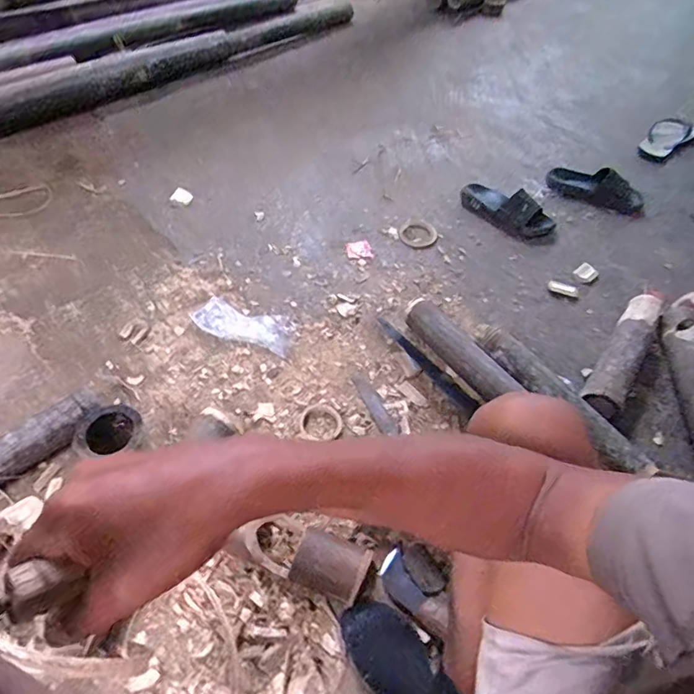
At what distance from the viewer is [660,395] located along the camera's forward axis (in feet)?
2.984

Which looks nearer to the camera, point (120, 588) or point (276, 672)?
point (120, 588)

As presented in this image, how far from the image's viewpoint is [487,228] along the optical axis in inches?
48.61

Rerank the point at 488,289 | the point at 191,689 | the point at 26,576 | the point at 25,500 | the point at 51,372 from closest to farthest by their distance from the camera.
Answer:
the point at 26,576 → the point at 191,689 → the point at 25,500 → the point at 51,372 → the point at 488,289

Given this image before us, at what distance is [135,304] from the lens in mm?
1029

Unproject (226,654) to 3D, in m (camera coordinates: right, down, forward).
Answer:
(-0.161, 0.411, 0.660)

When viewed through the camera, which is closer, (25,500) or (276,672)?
(276,672)

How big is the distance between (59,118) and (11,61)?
42.4cm

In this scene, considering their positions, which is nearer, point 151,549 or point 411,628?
point 151,549

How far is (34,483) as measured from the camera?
77.7cm

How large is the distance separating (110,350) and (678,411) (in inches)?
42.32

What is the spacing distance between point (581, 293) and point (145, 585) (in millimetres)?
1088

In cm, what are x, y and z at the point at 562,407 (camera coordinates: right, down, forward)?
(21.4, 6.0, 48.9)

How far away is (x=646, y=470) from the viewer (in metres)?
0.772

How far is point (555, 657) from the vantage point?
0.428m

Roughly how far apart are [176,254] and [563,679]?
1025 millimetres

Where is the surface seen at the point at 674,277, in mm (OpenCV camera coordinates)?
(795, -169, 1201)

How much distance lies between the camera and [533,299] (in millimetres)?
1100

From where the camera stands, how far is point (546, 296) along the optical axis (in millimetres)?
1104

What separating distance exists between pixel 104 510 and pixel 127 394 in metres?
0.719

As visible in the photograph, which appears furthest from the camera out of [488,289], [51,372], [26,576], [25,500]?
[488,289]

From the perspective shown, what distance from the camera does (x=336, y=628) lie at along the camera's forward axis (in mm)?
691

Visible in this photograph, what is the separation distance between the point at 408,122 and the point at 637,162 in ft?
2.355
